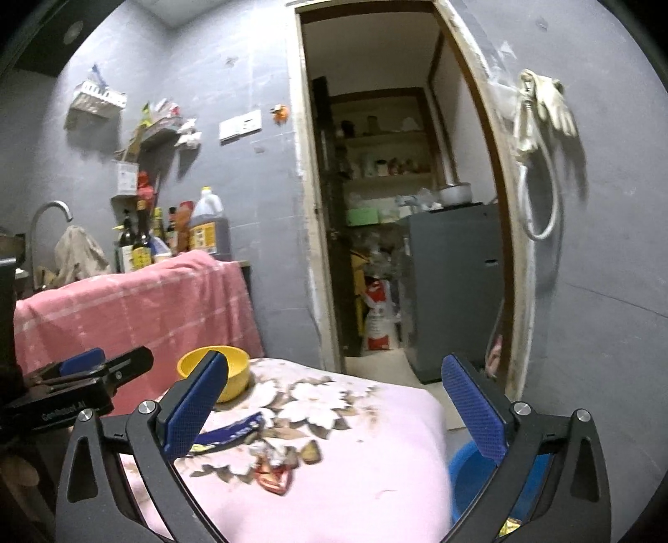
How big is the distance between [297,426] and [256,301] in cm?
56.3

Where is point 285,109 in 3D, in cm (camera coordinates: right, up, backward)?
(-15.6, 57.3, -72.8)

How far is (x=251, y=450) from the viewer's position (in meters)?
0.252

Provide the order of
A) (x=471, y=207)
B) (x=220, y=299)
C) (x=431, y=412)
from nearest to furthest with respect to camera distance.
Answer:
(x=431, y=412)
(x=220, y=299)
(x=471, y=207)

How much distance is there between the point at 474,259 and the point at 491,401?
1.150 m

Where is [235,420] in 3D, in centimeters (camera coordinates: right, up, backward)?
(-15.1, -22.3, -34.0)

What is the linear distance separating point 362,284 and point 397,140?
122.1cm

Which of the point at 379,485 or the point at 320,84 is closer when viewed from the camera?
the point at 379,485

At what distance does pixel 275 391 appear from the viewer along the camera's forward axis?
0.402 m

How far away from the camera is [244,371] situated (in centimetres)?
40.1

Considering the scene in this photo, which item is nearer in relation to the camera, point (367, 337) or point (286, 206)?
point (286, 206)

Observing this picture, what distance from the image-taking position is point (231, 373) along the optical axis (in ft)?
1.491

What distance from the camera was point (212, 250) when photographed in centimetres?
67.0

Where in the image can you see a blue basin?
(472, 480)

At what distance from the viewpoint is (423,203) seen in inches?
74.58

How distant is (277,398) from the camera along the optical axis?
386mm

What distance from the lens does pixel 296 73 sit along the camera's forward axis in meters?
0.717

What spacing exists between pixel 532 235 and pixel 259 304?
0.892m
